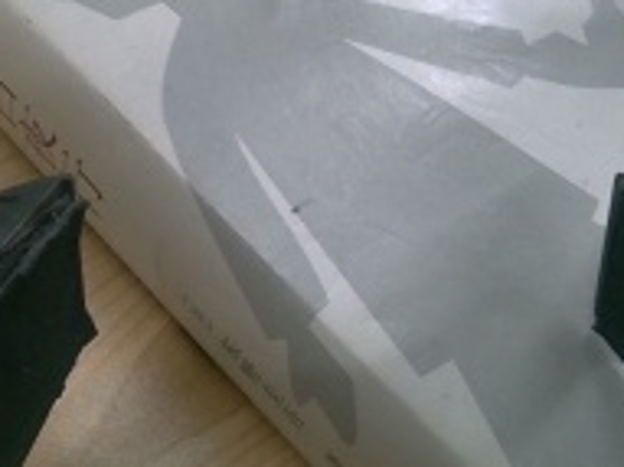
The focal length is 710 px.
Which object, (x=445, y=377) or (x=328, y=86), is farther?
(x=328, y=86)

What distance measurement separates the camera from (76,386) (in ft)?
0.422

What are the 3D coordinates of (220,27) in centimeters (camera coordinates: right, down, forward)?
(-1.7, -3.8, 12.7)

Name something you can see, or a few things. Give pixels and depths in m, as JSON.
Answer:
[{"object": "cover", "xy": [357, 112], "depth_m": 0.110}]

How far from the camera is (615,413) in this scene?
0.095m

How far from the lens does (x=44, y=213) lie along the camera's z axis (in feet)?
0.288

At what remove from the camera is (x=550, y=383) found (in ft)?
0.311

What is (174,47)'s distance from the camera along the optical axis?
0.124 metres

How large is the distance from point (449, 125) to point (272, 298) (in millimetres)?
39

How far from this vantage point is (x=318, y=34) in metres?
0.126

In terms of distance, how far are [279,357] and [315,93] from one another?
4.3cm

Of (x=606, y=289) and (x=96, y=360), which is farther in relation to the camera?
(x=96, y=360)

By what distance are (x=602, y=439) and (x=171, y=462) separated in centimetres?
7.1

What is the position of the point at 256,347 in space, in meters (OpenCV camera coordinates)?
(-0.009, 0.019, 0.118)

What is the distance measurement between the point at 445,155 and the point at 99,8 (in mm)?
68

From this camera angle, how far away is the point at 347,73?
0.115m

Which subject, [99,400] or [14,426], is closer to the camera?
[14,426]

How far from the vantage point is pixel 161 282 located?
5.11 inches
